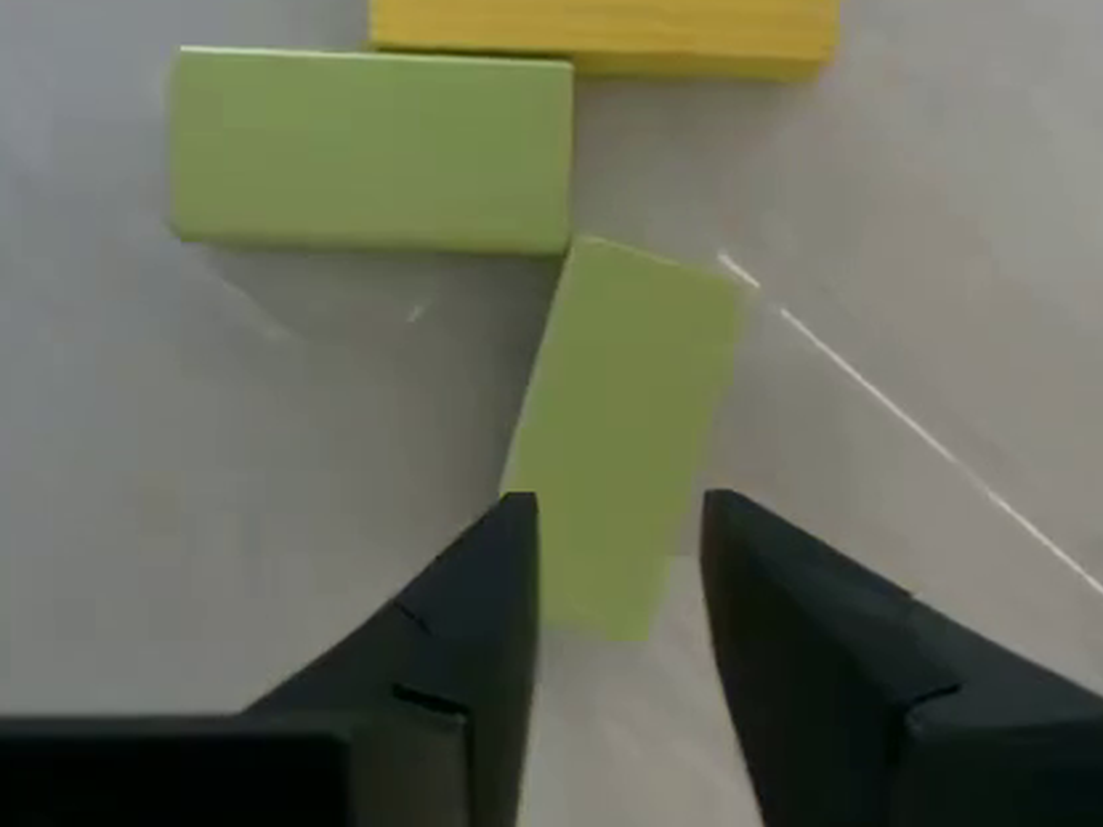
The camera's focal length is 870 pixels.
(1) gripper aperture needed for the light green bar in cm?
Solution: 2.8
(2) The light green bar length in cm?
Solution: 5.7
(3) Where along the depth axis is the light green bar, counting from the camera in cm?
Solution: 13.1
